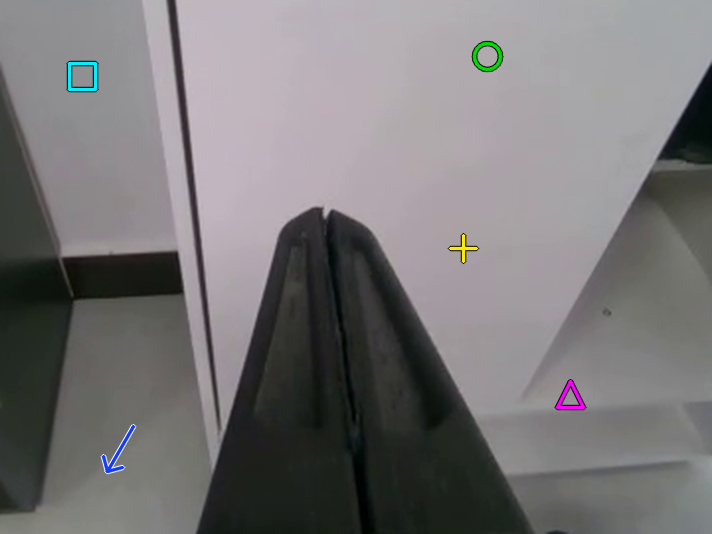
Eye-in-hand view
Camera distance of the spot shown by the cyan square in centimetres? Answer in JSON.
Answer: {"result_cm": 54.3}
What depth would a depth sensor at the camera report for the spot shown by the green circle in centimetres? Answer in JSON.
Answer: {"result_cm": 29.5}
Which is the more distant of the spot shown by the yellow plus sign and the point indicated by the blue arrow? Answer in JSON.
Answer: {"result": "point indicated by the blue arrow"}
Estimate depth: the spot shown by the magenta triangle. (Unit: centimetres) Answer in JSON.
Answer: {"result_cm": 56.6}
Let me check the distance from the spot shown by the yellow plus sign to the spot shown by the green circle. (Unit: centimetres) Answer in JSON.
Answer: {"result_cm": 12.7}
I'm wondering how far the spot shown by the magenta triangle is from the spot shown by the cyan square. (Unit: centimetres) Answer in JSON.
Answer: {"result_cm": 50.2}
